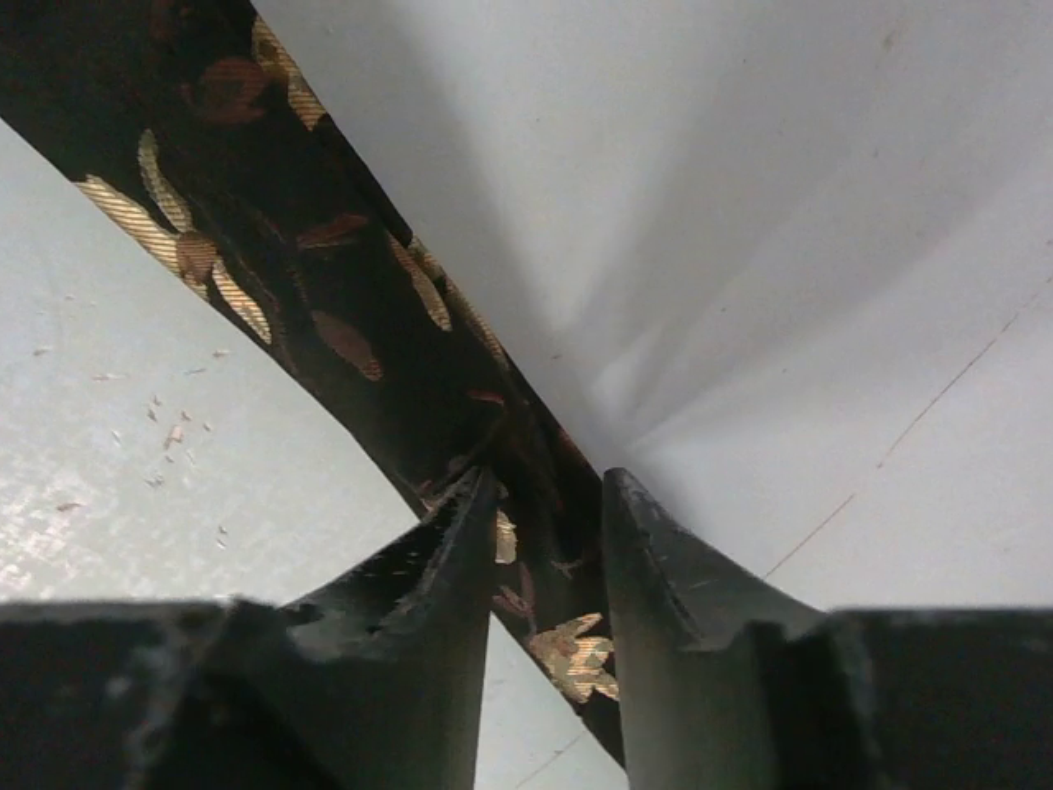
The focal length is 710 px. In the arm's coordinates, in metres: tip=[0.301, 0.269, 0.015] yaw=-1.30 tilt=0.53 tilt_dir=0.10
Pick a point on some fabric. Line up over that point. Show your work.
Fabric: pixel (152, 91)
Spot straight below the gripper: (545, 479)
Gap right in the image ≈ -0.064 m
Gap up in the image ≈ 0.077 m
Image right, in the arm's axes = (cos(yaw), sin(yaw)) = (cos(-1.30), sin(-1.30)) = (0.267, -0.964)
Image up, in the arm's axes = (-sin(yaw), cos(yaw)) = (0.964, 0.267)
Move = gap right · image right + gap up · image up = -0.064 · (0.267, -0.964) + 0.077 · (0.964, 0.267) = (0.057, 0.082) m
Goal = tip + move = (0.301, 0.269) + (0.057, 0.082) = (0.358, 0.351) m
Distance to move = √(0.057² + 0.082²) = 0.100 m
Already lined up (within 0.02 m)? 0.100 ≥ 0.02, so no
